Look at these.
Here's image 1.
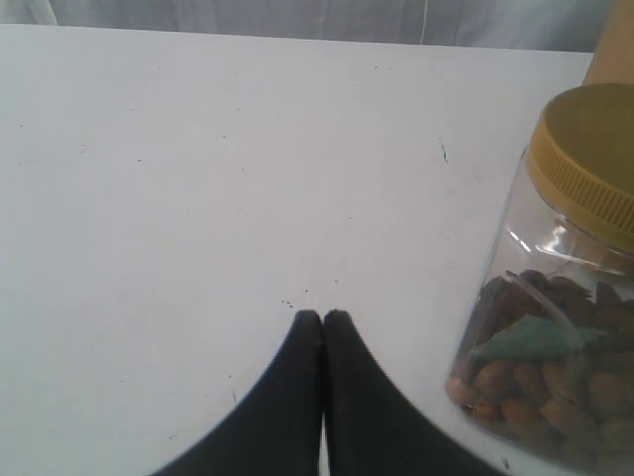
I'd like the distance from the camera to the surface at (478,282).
about 329 millimetres
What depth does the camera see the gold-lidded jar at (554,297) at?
about 188 millimetres
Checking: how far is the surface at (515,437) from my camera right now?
about 242 millimetres
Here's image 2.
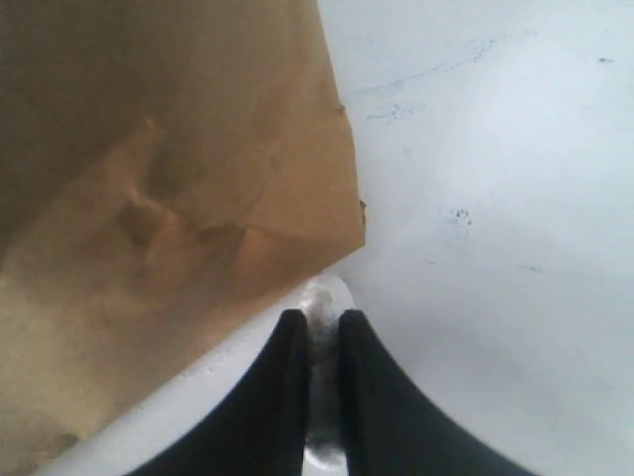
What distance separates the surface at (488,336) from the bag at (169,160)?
about 102 millimetres
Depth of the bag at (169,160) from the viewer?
about 74 millimetres
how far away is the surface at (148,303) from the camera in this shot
about 89 millimetres
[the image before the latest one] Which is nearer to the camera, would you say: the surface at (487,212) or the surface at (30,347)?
the surface at (30,347)
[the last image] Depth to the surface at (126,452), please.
about 123 millimetres
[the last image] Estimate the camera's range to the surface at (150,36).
about 65 millimetres
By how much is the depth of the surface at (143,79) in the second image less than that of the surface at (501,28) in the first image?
653 millimetres
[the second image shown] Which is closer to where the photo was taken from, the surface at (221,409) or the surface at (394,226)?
the surface at (221,409)
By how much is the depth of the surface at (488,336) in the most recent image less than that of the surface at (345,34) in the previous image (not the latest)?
618 millimetres
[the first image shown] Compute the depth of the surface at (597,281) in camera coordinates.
about 175 millimetres
